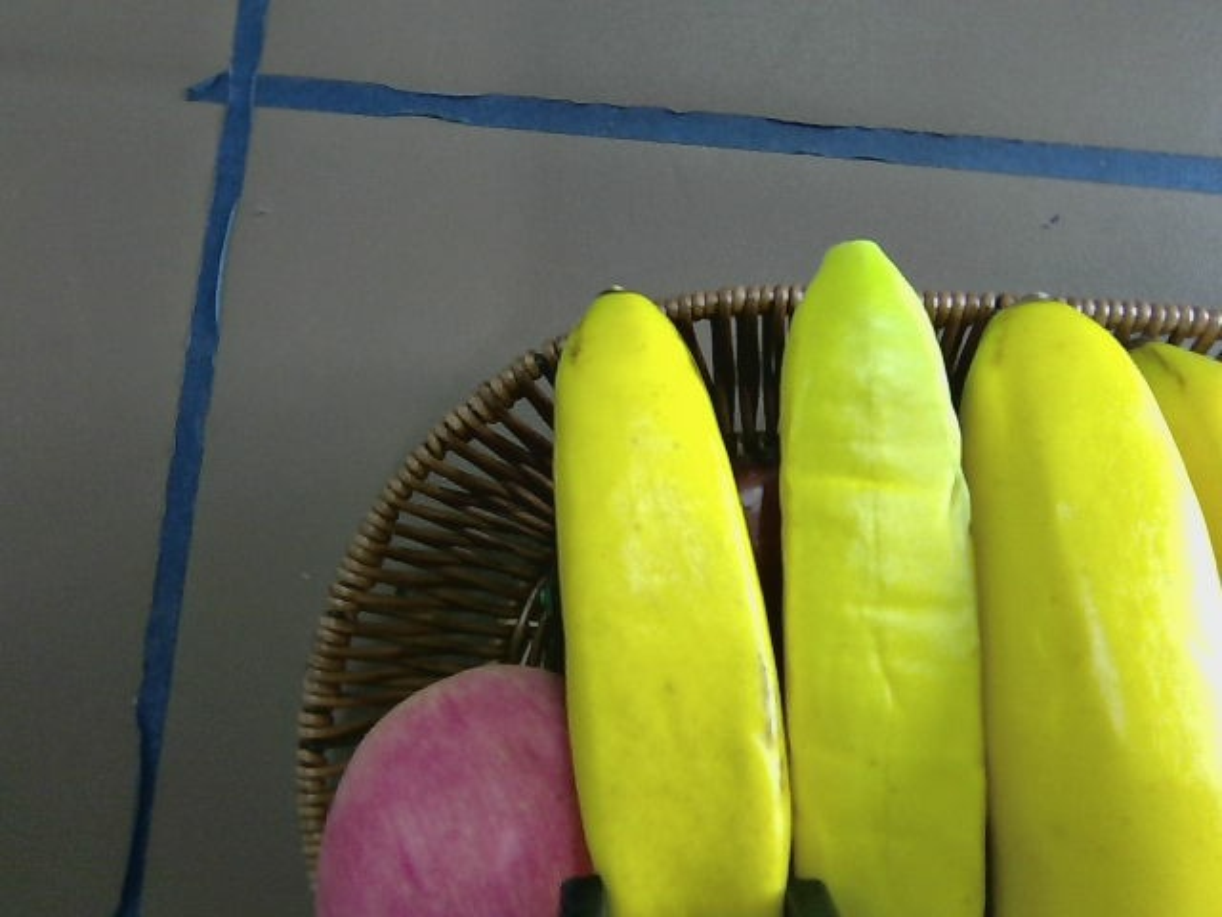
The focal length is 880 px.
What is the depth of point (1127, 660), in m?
0.14
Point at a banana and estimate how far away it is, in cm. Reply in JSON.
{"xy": [676, 736], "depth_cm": 15.3}
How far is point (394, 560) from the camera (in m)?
0.23
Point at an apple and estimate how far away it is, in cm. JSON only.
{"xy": [451, 820], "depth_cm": 17.2}
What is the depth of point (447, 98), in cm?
26.7
